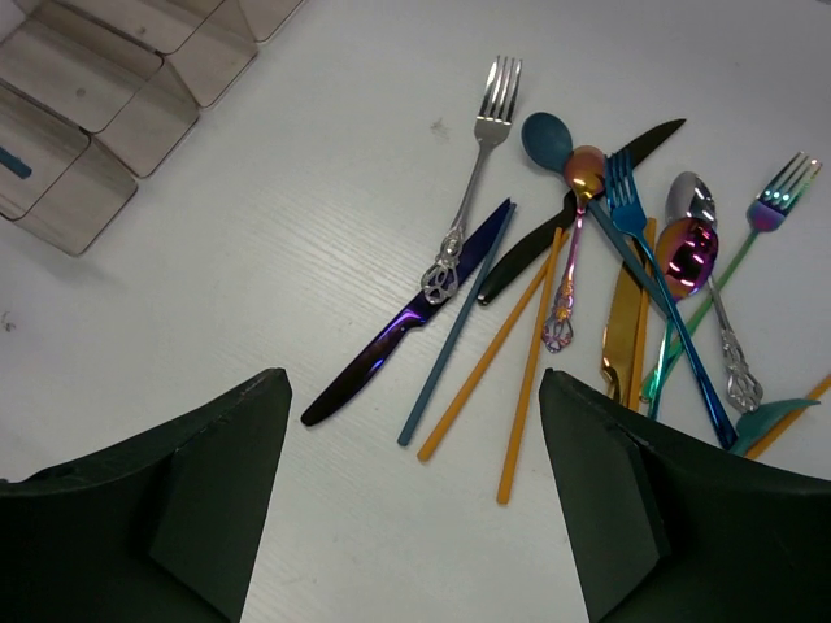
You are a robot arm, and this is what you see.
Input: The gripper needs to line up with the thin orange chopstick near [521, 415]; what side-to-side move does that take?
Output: Best guess: 6.9 cm right.
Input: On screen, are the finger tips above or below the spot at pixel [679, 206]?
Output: In the image, the finger tips are below the spot at pixel [679, 206].
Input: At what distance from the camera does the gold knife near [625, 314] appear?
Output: Looks like 33.8 cm.
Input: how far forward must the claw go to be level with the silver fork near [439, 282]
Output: 16.3 cm.
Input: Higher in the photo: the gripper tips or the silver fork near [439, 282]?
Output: The silver fork near [439, 282] is higher in the photo.
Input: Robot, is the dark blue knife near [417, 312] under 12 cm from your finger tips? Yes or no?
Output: No.
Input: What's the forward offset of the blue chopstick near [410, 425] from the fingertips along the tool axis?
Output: 7.6 cm ahead.
